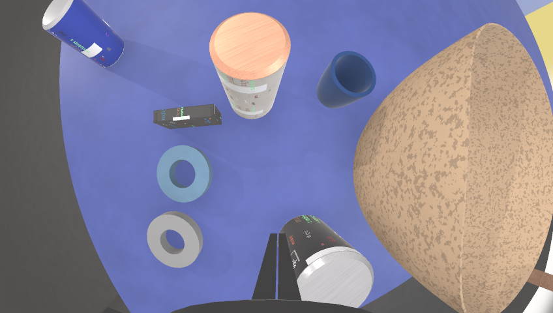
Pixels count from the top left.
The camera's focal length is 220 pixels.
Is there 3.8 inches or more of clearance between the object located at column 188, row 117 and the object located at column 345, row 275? yes
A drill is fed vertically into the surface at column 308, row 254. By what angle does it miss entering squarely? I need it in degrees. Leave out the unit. 90
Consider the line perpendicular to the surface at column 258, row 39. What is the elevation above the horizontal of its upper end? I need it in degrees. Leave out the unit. 90
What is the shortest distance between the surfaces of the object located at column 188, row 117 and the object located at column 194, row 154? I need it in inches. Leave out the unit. 0.9
